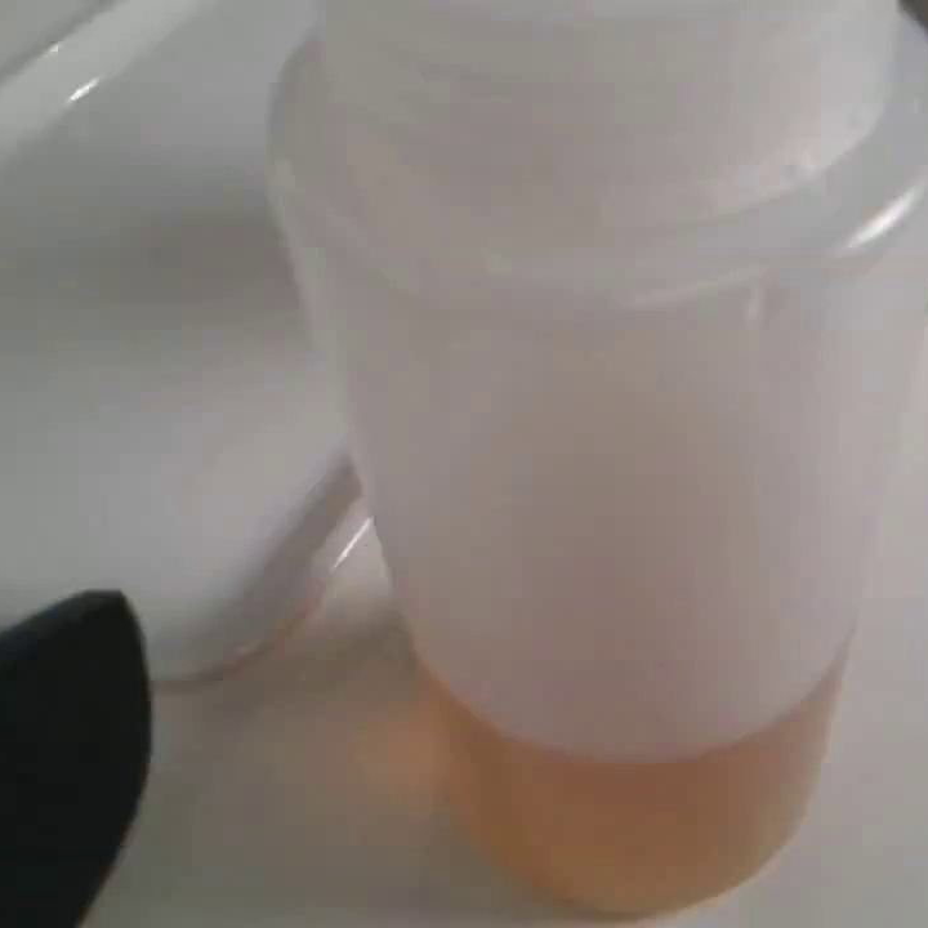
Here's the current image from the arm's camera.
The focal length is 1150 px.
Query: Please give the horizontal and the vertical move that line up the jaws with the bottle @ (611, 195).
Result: left 2 mm, up 52 mm
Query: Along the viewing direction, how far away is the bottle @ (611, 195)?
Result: 98 mm
